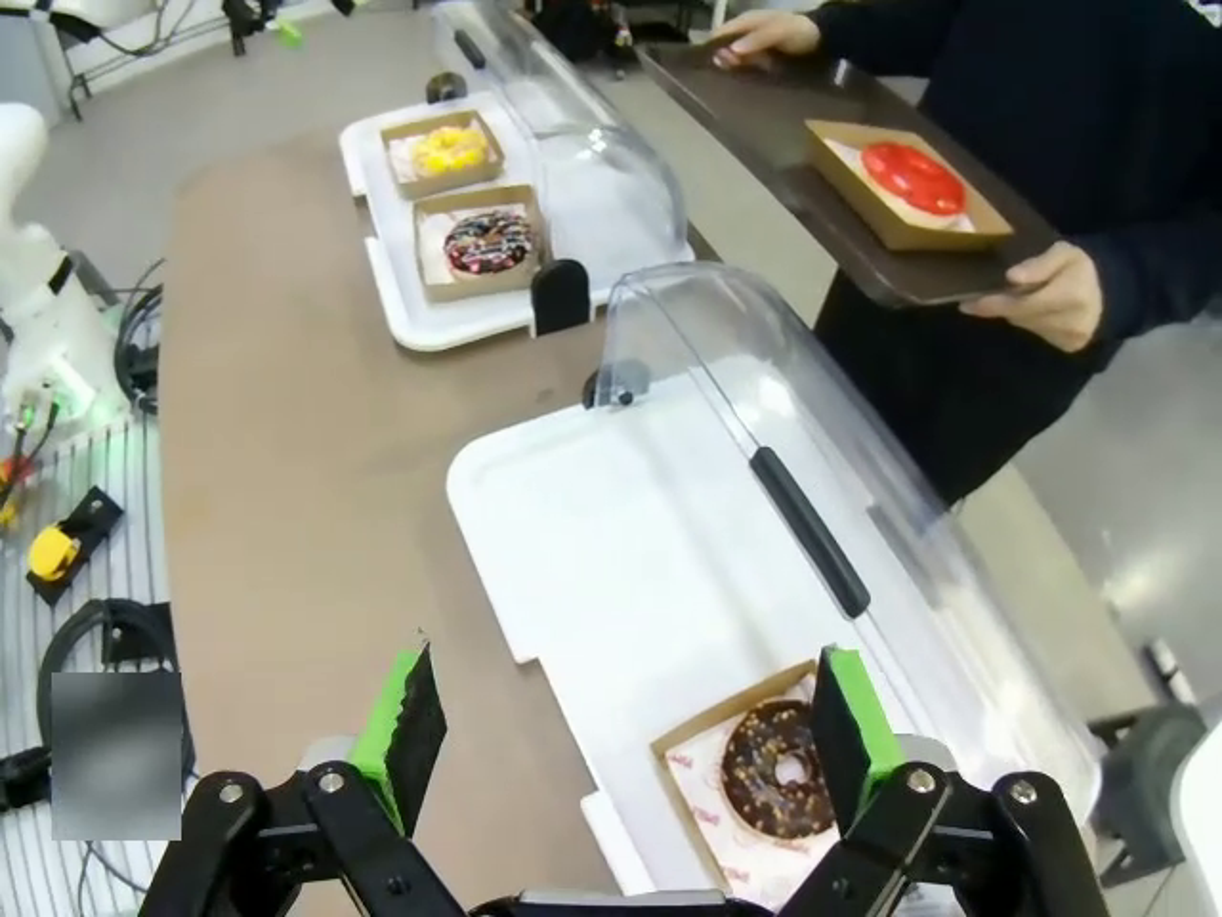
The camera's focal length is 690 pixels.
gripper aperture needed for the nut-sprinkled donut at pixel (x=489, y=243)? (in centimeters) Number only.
8.4
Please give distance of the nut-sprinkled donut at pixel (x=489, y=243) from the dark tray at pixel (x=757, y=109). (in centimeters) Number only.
28.2
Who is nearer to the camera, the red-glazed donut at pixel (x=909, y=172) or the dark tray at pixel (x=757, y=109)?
red-glazed donut
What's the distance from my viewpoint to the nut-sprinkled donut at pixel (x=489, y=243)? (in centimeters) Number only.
63.8
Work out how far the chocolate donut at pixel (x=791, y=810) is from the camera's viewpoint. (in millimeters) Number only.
393
